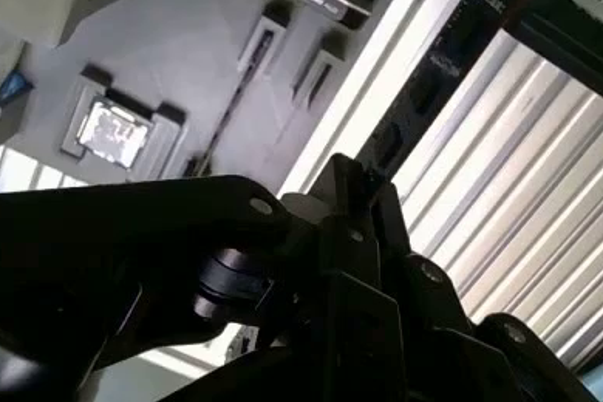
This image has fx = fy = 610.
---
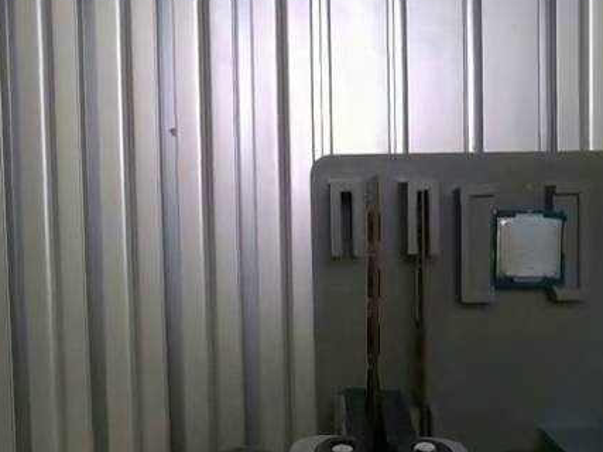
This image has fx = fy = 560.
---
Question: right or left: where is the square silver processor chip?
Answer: Right.

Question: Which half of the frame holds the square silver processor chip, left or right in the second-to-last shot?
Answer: Left.

